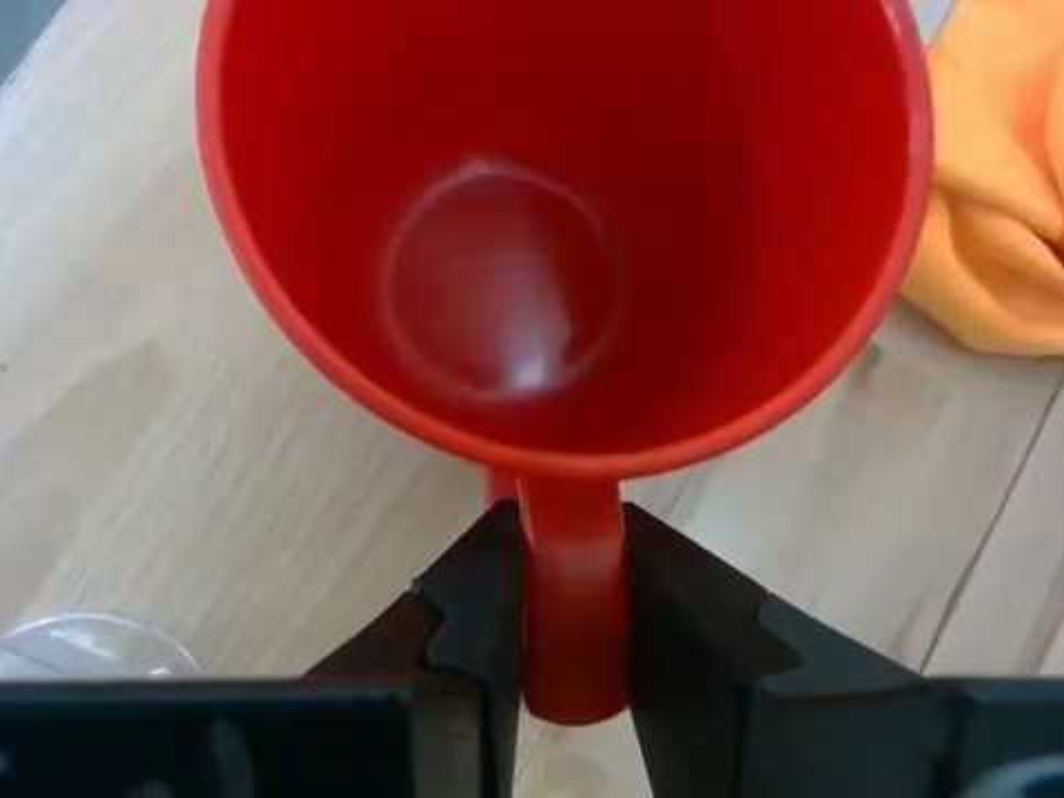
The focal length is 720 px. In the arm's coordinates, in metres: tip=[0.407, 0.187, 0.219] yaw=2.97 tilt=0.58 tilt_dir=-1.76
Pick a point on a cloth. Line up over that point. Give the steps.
Cloth: at (1058, 262)
Going straight down, the gripper lands at: (566, 531)
Error right in the picture ≈ 0.222 m
Error up in the picture ≈ 0.118 m
Picture right, in the arm's axes = (cos(yaw), sin(yaw)) = (cos(2.97), sin(2.97)) = (-0.985, 0.171)
Picture up, in the arm's axes = (-sin(yaw), cos(yaw)) = (-0.171, -0.985)
Move = error right * picture right + error up * picture up = 0.222 * (-0.985, 0.171) + 0.118 * (-0.171, -0.985) = (-0.239, -0.078) m
New position = tip + move = (0.407, 0.187) + (-0.239, -0.078) = (0.168, 0.109) m
Distance to move = sqrt((-0.239)^2 + (-0.078)^2) = 0.251 m
Lined up before moving (within 0.02 m)? 0.251 >= 0.02, so no
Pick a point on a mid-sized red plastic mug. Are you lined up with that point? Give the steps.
Mid-sized red plastic mug: at (570, 200)
Going straight down, the gripper lands at: (566, 531)
Error right in the picture ≈ 0.005 m
Error up in the picture ≈ 0.069 m
Picture right, in the arm's axes = (cos(yaw), sin(yaw)) = (cos(2.97), sin(2.97)) = (-0.985, 0.171)
Picture up, in the arm's axes = (-sin(yaw), cos(yaw)) = (-0.171, -0.985)
Move = error right * picture right + error up * picture up = 0.005 * (-0.985, 0.171) + 0.069 * (-0.171, -0.985) = (-0.017, -0.067) m
New position = tip + move = (0.407, 0.187) + (-0.017, -0.067) = (0.390, 0.120) m
Distance to move = sqrt((-0.017)^2 + (-0.067)^2) = 0.069 m
Lined up (within 0.02 m)? 0.069 >= 0.02, so no
